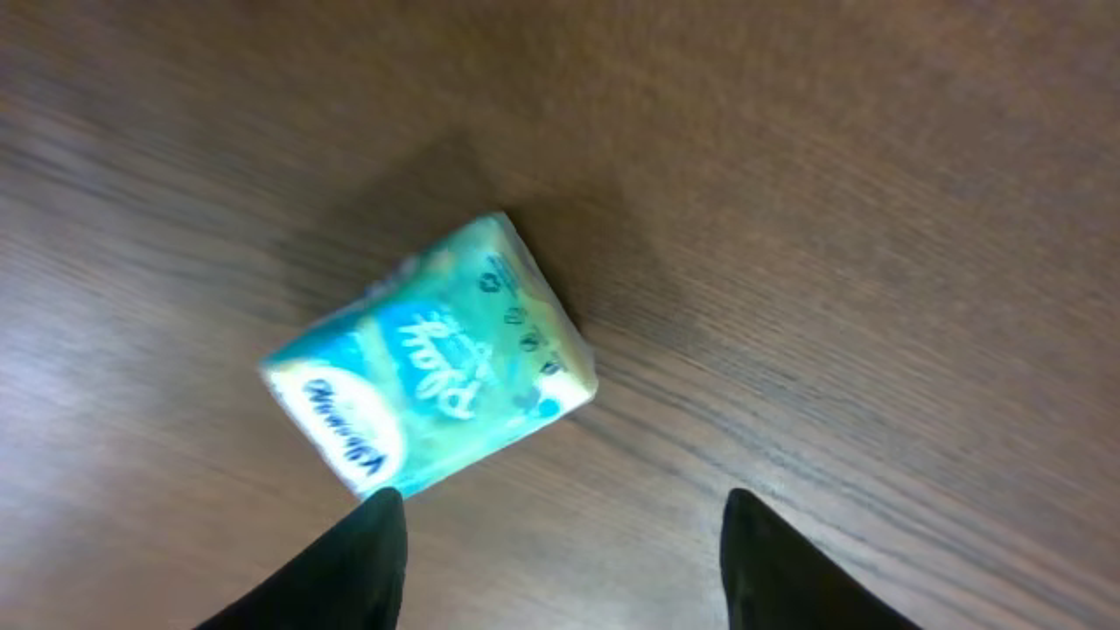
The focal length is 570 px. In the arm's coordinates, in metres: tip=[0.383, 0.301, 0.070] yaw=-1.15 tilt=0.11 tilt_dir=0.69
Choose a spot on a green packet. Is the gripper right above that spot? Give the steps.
Green packet: at (445, 366)
Going straight down, the gripper lands at: (560, 398)
Error right in the image ~ -0.028 m
Error up in the image ~ 0.008 m
Image right, in the arm's axes = (cos(yaw), sin(yaw)) = (cos(-1.15), sin(-1.15)) = (0.408, -0.913)
Image up, in the arm's axes = (-sin(yaw), cos(yaw)) = (0.913, 0.408)
Move = error right * image right + error up * image up = -0.028 * (0.408, -0.913) + 0.008 * (0.913, 0.408) = (-0.004, 0.029) m
Target = tip + move = (0.383, 0.301) + (-0.004, 0.029) = (0.379, 0.330) m
Distance to move = sqrt((-0.004)**2 + 0.029**2) = 0.029 m
Lined up (within 0.02 m)? 0.029 >= 0.02, so no
